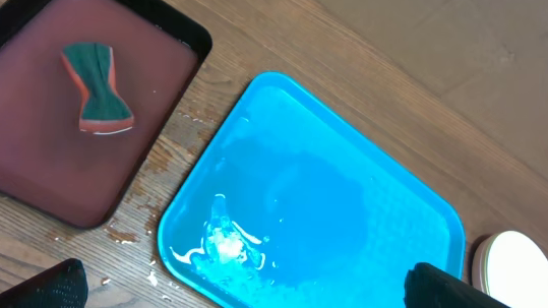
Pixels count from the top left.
gap between jaw tips and the little foam seen at (225, 243)? Use cm.
Answer: Roughly 27.5 cm.
